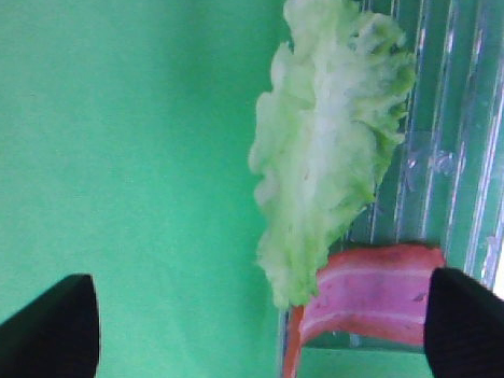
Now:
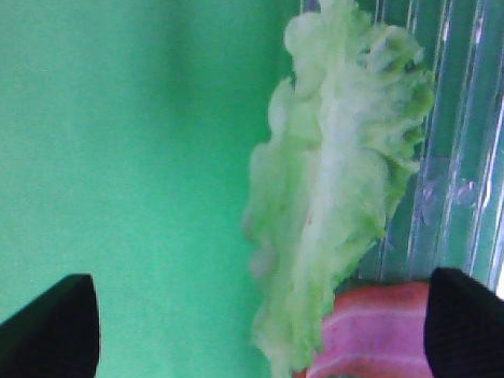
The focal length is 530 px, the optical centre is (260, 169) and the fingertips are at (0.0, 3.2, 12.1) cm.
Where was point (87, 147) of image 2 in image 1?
[108, 122]
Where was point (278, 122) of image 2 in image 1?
[279, 76]
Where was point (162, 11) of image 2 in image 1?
out of view
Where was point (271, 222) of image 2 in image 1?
[274, 160]
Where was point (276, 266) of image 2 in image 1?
[278, 200]
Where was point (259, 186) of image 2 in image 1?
[263, 127]
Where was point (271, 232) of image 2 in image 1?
[274, 169]
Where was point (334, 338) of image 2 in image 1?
[328, 294]
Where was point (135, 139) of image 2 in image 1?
[151, 115]
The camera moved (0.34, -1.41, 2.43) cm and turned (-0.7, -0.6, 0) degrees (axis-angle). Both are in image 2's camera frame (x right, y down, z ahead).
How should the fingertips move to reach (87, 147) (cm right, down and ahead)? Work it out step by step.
Same point in image 1: (108, 122)
Lens distortion: small
Corrected for the turn = (108, 122) rotated by (0.7, 0.6, 0) degrees = (114, 116)
Shift in y = 116 - 147 = -31 px
Pixels from centre = 116 - 169 = -53 px
Depth = (focal length × move down - pixels from centre × move ahead) / shift = (530 × (-1.41) - (-53) × 2.43) / (-31) = (-747.3 - (-128.79)) / (-31) = -618.51 / (-31) = 20.0 cm
Right of the camera = (x - centre x) × depth / focal length = (87 - 260) × 20.0 / 530 = -6.5 cm
Down from the camera = (y - centre y) × depth / focal length = (147 - 169) × 20.0 / 530 = -0.8 cm
Offset = (right, down, depth) - fingertips = (-6.5, -0.8, 20.0) - (0.0, 3.2, 12.1) = (-6.5, -4.0, 7.9) cm
Would the fingertips close on that exact spot? no
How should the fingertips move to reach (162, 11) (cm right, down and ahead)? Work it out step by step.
Same point in image 1: out of view, so can't triangulate
Depth by eye ≈ 18.2 cm
Right of the camera = (x - centre x) × depth / focal length = (162 - 260) × 18.2 / 530 = -3.4 cm
Down from the camera = (y - centre y) × depth / focal length = (11 - 169) × 18.2 / 530 = -5.4 cm
Offset = (right, down, depth) - fingertips = (-3.4, -5.4, 18.2) - (0.0, 3.2, 12.1) = (-3.4, -8.6, 6.1) cm
Would the fingertips close on that exact spot? no
